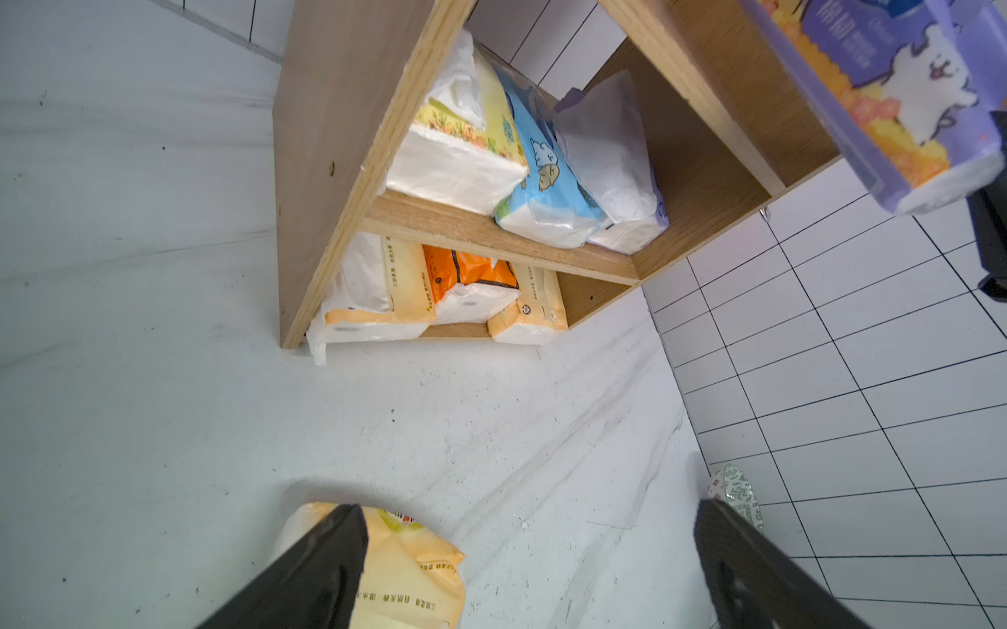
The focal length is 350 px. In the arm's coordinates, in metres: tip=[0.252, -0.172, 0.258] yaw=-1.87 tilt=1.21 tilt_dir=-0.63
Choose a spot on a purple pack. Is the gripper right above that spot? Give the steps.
Purple pack: at (879, 60)
Spot straight below the gripper: (290, 557)
Gap right in the picture: about 0.080 m
Gap up in the picture: about 0.146 m
Picture right, in the arm's axes = (cos(yaw), sin(yaw)) = (cos(-1.87), sin(-1.87)) = (-0.295, -0.956)
Picture up, in the arm's axes = (-sin(yaw), cos(yaw)) = (0.956, -0.295)
Move = gap right * picture right + gap up * picture up = 0.080 * (-0.295, -0.956) + 0.146 * (0.956, -0.295) = (0.116, -0.120) m
Target = tip + move = (0.252, -0.172) + (0.116, -0.120) = (0.368, -0.292) m
Distance to move = sqrt(0.116^2 + (-0.120)^2) = 0.167 m
Lined up (within 0.02 m)? 0.167 >= 0.02, so no
